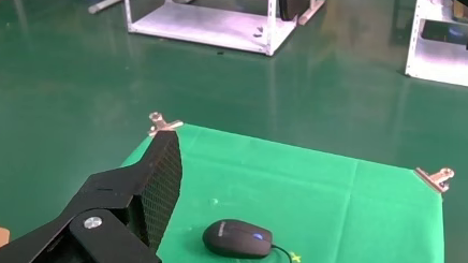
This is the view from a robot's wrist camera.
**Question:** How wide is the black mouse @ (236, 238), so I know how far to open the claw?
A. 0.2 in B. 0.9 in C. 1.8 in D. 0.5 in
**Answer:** C

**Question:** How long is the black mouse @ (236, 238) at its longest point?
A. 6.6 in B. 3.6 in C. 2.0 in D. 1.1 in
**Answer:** B

